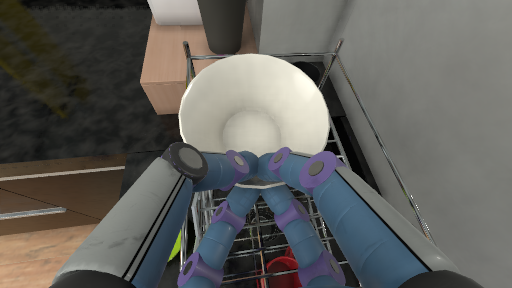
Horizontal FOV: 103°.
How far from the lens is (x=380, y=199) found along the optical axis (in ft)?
0.220

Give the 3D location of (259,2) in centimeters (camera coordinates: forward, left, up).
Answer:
(55.1, -0.9, 37.9)

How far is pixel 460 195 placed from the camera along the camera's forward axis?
30.6cm

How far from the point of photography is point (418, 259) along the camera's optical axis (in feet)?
0.157

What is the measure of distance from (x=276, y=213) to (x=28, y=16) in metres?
1.323

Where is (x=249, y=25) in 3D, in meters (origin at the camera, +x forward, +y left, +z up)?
(0.697, 0.022, 0.402)

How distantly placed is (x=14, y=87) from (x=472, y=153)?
3.830 feet

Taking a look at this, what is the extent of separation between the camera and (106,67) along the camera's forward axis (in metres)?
0.740

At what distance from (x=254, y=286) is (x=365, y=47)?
1.949ft

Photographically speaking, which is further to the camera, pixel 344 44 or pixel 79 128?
pixel 79 128

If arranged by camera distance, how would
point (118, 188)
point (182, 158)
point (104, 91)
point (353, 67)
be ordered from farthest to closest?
point (118, 188) > point (104, 91) > point (353, 67) > point (182, 158)

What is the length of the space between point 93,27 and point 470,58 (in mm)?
1176

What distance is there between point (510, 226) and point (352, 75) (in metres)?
0.403

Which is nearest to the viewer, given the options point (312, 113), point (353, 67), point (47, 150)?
point (312, 113)

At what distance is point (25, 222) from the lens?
3.499ft

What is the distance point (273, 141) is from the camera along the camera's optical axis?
0.225 metres

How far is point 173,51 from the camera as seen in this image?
604mm

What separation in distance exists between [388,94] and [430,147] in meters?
0.135

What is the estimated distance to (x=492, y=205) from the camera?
269 mm

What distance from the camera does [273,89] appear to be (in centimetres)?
21.7

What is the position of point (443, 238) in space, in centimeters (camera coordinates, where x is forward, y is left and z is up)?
(33.7, -30.8, -15.5)

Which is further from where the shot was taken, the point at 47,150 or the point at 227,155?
the point at 47,150

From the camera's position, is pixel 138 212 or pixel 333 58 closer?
pixel 138 212
